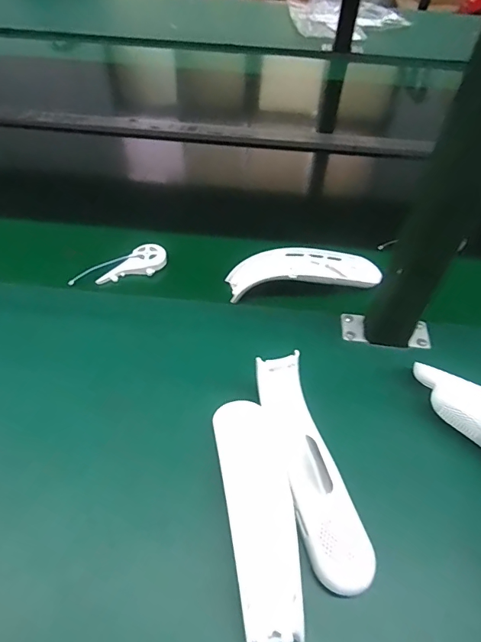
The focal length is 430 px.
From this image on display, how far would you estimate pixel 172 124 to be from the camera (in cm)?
82.6

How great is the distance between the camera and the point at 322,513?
35.5 centimetres

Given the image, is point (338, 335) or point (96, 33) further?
point (96, 33)

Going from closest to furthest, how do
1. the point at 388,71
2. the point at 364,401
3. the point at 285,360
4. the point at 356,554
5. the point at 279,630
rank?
the point at 279,630 < the point at 356,554 < the point at 285,360 < the point at 364,401 < the point at 388,71

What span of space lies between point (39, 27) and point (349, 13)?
100.3 cm

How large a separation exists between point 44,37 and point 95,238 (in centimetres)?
115.9

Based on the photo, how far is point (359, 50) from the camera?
1096 millimetres

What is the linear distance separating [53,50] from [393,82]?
110.0 centimetres

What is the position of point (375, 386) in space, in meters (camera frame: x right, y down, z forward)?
(0.151, 0.073, 0.481)

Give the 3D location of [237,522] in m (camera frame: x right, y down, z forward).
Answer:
(-0.003, 0.155, 0.329)

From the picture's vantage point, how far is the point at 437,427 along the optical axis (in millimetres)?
442

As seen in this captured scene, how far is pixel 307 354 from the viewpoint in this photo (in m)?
0.504

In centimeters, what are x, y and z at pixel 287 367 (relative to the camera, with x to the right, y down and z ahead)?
(4.5, 4.5, 41.4)

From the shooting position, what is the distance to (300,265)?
1.799 feet

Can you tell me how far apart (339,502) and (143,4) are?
1693 millimetres

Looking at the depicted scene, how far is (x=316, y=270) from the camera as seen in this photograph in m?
0.550

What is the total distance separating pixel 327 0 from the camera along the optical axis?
123.6cm

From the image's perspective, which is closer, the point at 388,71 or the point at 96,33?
the point at 388,71

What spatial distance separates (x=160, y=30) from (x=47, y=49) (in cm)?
38.0

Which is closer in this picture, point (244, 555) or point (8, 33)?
point (244, 555)

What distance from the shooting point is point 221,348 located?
1.623 feet

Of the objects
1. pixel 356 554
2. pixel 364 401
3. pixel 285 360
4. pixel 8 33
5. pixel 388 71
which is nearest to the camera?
pixel 356 554

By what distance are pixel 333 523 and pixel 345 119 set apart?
114.7 cm
